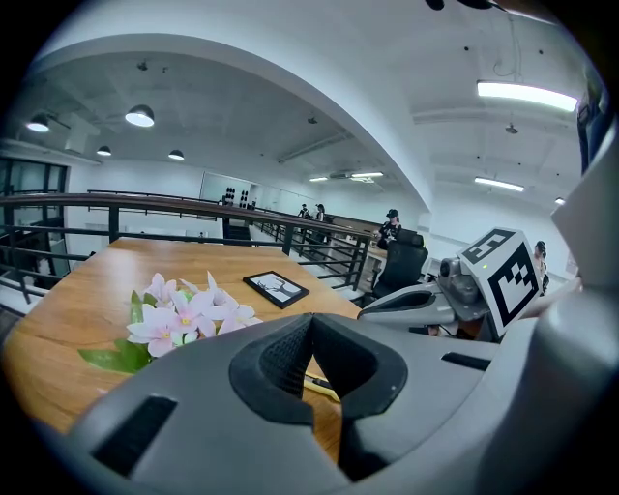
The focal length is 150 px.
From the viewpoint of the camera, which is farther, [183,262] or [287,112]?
[287,112]

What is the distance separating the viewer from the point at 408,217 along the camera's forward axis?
13.971 ft

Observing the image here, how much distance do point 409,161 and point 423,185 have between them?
3.439 ft

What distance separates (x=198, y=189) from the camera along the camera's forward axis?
179.01 inches

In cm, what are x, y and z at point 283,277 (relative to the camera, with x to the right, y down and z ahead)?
(-10.7, 13.5, 59.6)

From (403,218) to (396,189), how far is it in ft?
3.470

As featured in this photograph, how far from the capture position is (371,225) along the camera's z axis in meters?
5.061

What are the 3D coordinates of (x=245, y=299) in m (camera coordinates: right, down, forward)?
(-0.197, 0.164, 0.411)

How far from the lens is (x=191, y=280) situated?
40.4 centimetres

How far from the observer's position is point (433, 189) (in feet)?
11.440

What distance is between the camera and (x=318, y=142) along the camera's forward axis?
371.5 cm

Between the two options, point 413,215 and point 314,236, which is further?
point 413,215

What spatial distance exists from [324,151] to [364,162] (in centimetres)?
136.2

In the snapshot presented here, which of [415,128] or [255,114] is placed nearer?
[415,128]

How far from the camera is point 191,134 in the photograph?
324.1cm

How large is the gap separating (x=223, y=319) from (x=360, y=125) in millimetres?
1886

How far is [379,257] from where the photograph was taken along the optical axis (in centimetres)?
192.1
